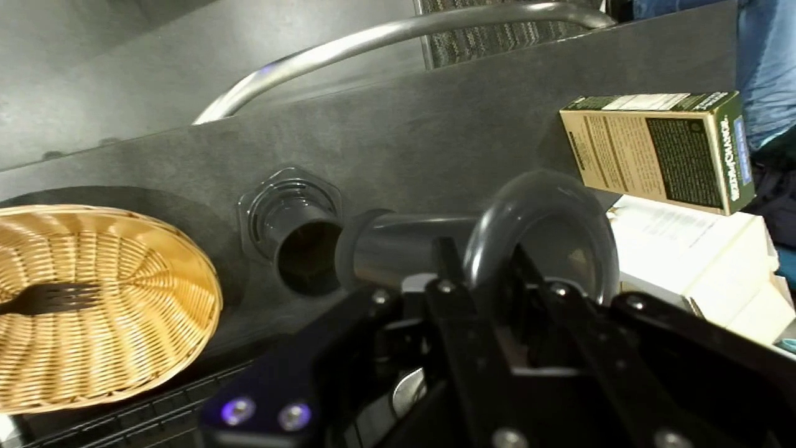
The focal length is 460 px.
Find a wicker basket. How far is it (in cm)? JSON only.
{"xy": [155, 310], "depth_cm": 40.0}
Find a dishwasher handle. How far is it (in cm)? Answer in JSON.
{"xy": [349, 51], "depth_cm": 50.5}
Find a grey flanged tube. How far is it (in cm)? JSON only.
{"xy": [413, 239], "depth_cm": 21.4}
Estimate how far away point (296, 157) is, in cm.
42.1
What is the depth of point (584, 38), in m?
0.512
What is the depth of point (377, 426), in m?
0.527
